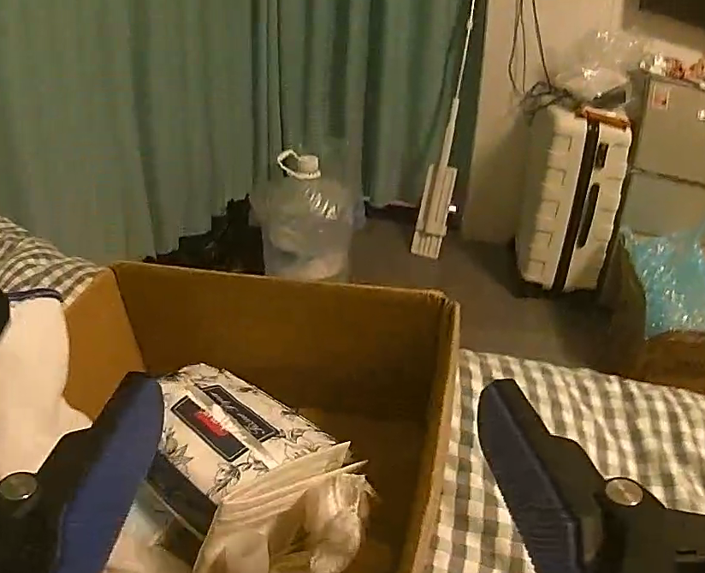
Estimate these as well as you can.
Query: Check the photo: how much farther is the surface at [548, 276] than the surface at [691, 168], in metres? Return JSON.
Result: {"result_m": 0.30}
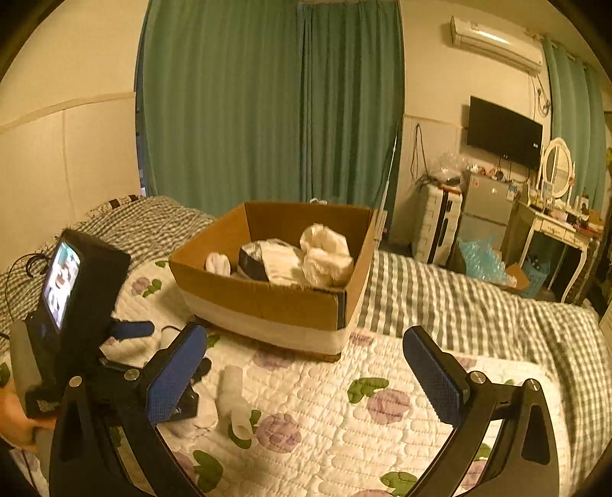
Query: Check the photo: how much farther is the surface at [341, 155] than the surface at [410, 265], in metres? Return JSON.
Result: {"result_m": 1.58}
